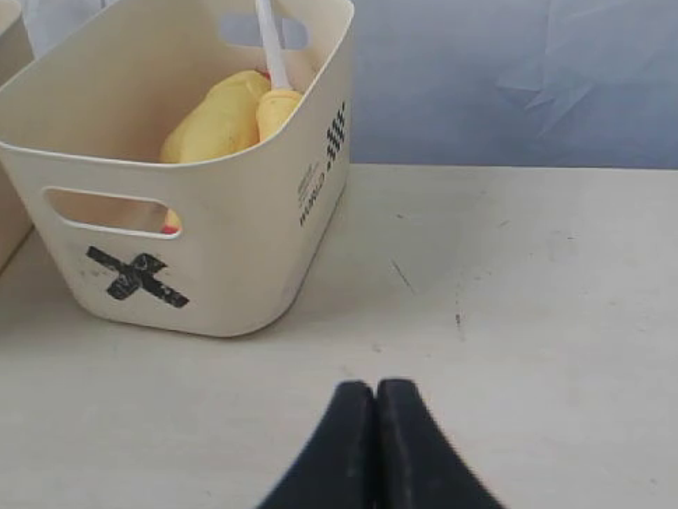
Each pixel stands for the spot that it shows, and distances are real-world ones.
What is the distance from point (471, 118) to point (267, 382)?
387 mm

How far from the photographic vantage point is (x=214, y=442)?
392mm

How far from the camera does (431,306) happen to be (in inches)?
18.15

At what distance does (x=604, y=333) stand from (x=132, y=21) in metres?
0.402

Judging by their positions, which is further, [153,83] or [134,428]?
[153,83]

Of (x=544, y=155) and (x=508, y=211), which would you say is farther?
(x=544, y=155)

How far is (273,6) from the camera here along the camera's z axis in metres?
0.533

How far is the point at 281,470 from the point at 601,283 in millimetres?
250

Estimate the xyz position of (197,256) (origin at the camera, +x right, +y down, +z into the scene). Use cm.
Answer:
(-7.9, 0.1, 38.9)

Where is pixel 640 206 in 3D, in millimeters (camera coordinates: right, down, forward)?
(237, -38, 531)

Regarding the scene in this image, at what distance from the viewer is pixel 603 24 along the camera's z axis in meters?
0.607

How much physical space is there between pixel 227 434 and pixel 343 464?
0.323m

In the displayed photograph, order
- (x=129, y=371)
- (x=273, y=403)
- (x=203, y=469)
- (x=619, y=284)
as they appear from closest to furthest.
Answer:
(x=203, y=469)
(x=273, y=403)
(x=129, y=371)
(x=619, y=284)

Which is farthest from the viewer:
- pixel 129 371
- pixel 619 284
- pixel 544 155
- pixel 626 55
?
pixel 544 155

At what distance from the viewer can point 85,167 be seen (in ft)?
1.164

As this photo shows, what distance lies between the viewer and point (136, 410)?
41.3 cm

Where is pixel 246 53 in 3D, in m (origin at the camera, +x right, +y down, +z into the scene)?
(-0.075, -0.163, 0.565)

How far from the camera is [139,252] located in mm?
398

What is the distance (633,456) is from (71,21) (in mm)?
635

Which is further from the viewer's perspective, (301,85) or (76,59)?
(301,85)

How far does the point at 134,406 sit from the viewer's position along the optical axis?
41.5cm

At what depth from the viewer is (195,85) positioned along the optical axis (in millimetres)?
579

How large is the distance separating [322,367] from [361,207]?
0.164 meters
